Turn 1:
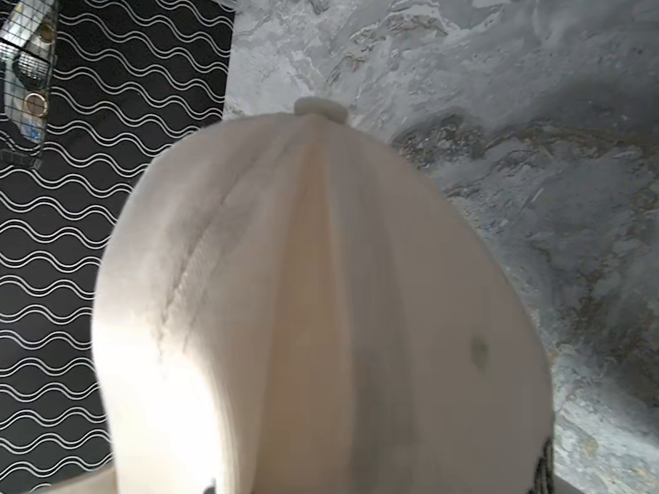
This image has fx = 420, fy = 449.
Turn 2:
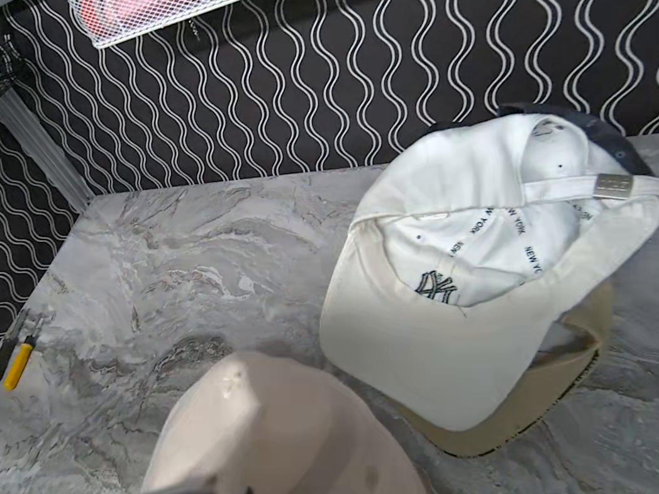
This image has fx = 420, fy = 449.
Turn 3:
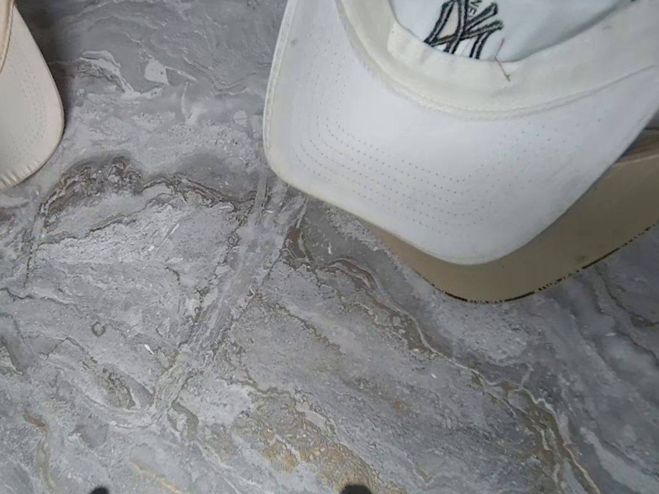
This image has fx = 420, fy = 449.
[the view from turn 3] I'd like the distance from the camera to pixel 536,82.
The distance between the lens and pixel 536,82 is 24.6 centimeters.
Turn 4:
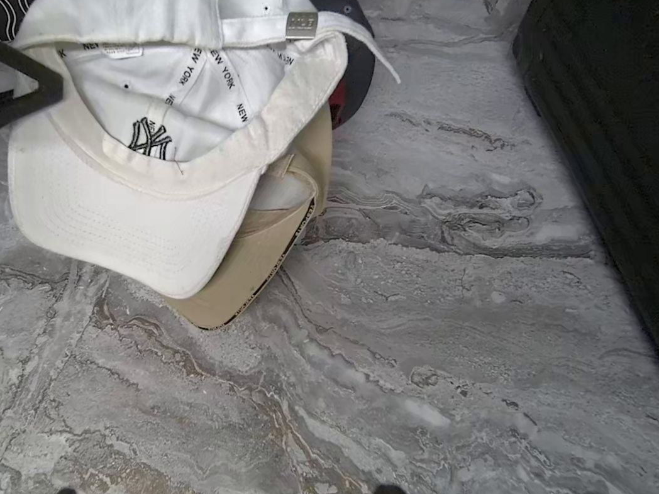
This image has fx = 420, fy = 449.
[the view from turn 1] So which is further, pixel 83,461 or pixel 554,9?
Between pixel 83,461 and pixel 554,9, the object deeper in the scene is pixel 83,461.
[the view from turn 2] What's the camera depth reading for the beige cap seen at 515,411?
The beige cap seen at 515,411 sits 37.2 centimeters from the camera.
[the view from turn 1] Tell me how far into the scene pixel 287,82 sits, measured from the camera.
The image puts pixel 287,82 at a depth of 57.2 centimeters.
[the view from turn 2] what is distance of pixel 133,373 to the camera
The range from the camera to pixel 133,373 is 53.8 centimeters.
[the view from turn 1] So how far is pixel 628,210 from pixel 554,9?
Measured in 3D, the distance from pixel 628,210 to pixel 554,9 is 13.7 centimeters.
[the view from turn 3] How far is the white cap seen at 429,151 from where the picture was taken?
The white cap seen at 429,151 lies at roughly 27.3 centimeters from the camera.
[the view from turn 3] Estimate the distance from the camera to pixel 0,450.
The image puts pixel 0,450 at a depth of 29.7 centimeters.
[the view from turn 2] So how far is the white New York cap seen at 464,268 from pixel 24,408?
Measured in 3D, the distance from the white New York cap seen at 464,268 to pixel 24,408 is 61.6 centimeters.
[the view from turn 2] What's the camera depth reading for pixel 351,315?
The range from the camera to pixel 351,315 is 42.7 centimeters.
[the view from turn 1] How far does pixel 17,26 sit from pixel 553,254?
Between pixel 553,254 and pixel 17,26, the distance is 58.2 centimeters.
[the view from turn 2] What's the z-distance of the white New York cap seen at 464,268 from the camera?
The depth of the white New York cap seen at 464,268 is 41.8 centimeters.
